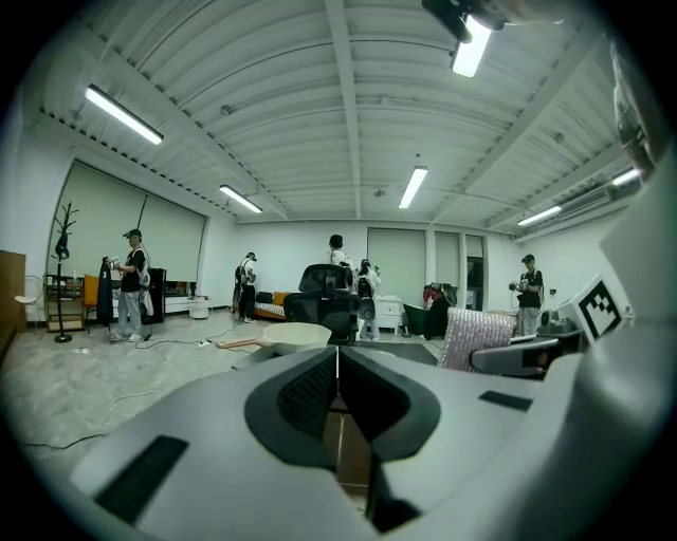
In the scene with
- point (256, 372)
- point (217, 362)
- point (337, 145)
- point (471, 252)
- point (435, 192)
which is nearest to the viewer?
point (256, 372)

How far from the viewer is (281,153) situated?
6.461 ft

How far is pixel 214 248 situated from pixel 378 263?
14.472 ft

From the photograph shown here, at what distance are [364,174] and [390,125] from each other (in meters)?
1.04

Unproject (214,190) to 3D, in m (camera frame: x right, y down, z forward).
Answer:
(-2.754, -1.770, 2.837)

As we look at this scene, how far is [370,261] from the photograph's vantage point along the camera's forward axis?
3991mm

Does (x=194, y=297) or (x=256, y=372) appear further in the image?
(x=194, y=297)

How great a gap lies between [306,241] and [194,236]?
2.98 meters

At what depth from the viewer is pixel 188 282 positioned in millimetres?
3208

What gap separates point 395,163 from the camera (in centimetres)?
205.4

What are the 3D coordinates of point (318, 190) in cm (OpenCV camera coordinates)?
(-36.2, -158.7, 300.3)

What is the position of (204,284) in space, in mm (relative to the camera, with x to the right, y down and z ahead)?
(-3458, 408, 3456)

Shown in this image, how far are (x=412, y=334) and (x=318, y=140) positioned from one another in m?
3.88

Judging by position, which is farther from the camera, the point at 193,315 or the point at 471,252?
the point at 471,252

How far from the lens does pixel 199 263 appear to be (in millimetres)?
3428

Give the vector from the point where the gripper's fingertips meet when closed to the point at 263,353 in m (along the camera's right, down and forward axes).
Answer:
(-0.328, 0.317, 0.505)

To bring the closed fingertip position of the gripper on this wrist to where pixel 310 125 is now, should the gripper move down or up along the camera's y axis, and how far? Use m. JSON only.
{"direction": "up", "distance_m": 1.758}

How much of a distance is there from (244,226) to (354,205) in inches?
132.41

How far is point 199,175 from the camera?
7.328 feet

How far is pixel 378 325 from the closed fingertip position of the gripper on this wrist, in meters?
3.13

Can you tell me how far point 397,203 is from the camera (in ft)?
10.82

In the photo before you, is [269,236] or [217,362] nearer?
[217,362]

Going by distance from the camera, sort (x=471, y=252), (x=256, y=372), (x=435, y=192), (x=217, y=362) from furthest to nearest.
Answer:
(x=471, y=252) > (x=435, y=192) > (x=217, y=362) > (x=256, y=372)

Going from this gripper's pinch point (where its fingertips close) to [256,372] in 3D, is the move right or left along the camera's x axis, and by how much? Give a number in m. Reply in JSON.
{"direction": "left", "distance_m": 0.047}

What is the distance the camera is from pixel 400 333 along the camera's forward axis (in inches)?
125.03

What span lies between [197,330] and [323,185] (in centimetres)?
358.8

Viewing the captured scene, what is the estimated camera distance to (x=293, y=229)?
423.0 centimetres
